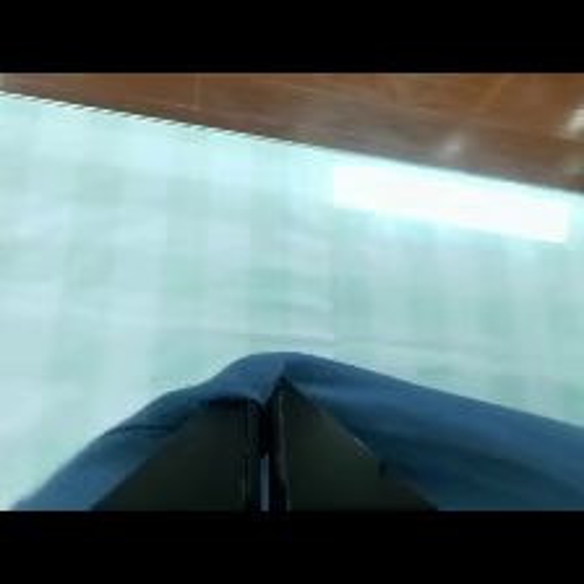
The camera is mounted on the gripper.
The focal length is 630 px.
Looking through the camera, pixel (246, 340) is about 52.5 cm away.
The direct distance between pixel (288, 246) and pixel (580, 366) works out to 31.2 cm.
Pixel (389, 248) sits 60.0 cm from the camera.
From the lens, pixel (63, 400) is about 46.4 cm away.
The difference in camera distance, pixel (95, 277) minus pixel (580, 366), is -10.6 cm.
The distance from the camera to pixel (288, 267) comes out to 56.2 cm.
